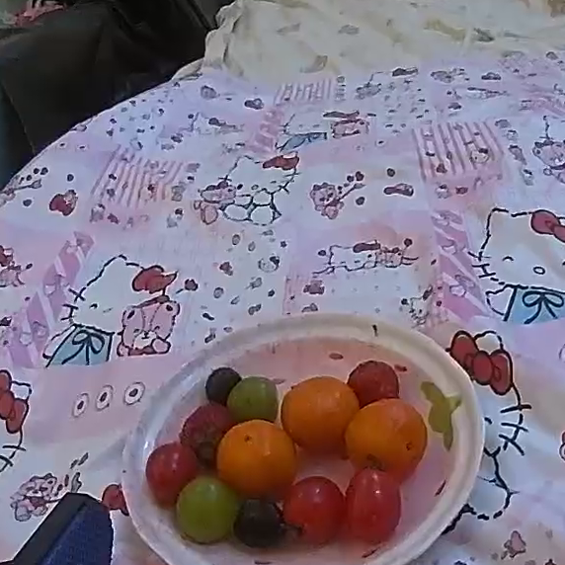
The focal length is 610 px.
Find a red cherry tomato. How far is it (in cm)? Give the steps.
Position in the image: (371, 521)
Edges: (369, 542), (376, 469)
Size in pixels = sqrt((376 - 369)^2 + (542 - 469)^2) = 73 px
Physical size ≈ 3.6 cm
Distance from the camera = focal length * physical size / size in pixels = 610 * 3.6 / 73 = 30.1 cm
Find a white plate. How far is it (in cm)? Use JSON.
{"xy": [299, 347], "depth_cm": 39.6}
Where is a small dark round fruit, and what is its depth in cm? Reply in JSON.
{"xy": [223, 377], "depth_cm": 36.3}
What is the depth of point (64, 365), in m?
0.399
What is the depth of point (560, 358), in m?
0.352
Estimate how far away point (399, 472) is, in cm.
30.5
